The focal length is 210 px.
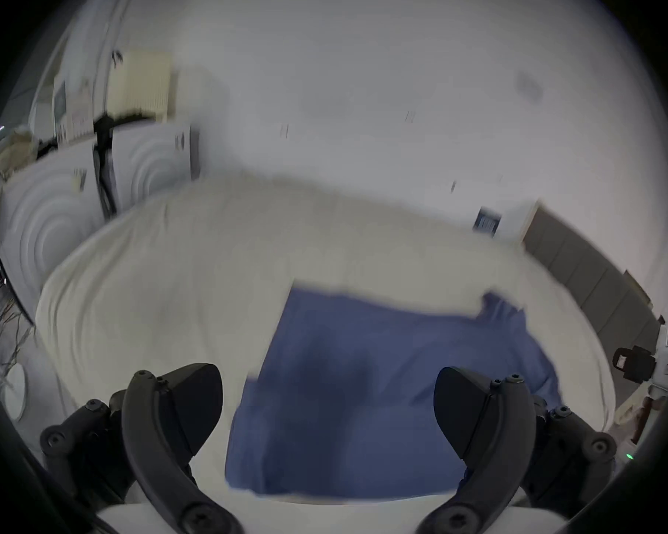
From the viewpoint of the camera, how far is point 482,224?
1078mm

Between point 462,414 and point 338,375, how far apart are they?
10.00 inches

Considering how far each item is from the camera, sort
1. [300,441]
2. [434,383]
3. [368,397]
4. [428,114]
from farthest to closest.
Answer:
[428,114]
[434,383]
[368,397]
[300,441]

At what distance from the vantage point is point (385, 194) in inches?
43.43

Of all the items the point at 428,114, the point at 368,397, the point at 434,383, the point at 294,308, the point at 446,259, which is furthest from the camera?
the point at 428,114

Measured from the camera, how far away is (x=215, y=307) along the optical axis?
338 mm

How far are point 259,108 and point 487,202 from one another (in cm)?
143.2

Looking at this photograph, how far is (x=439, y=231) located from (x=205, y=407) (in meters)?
0.983

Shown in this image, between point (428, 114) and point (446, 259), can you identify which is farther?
point (428, 114)

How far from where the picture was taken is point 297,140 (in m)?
1.007

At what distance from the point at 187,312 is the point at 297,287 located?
221 millimetres

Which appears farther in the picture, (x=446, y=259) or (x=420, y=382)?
(x=446, y=259)

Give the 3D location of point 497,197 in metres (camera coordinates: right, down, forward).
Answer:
(0.982, -0.415, 0.967)

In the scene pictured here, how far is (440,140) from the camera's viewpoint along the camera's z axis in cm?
88.4

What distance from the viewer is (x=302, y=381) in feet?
0.891

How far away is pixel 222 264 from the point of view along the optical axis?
0.429 m

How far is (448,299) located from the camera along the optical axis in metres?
0.477

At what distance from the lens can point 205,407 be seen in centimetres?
6.5

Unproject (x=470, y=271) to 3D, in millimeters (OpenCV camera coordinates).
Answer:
(455, 17, 610)

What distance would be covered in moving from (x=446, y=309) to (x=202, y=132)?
1.596 m

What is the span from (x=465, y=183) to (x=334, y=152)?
0.753 m

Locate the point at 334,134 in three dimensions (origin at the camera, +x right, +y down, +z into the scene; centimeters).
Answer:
(0.4, -69.6, 96.6)

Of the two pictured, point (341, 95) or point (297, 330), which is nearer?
point (297, 330)
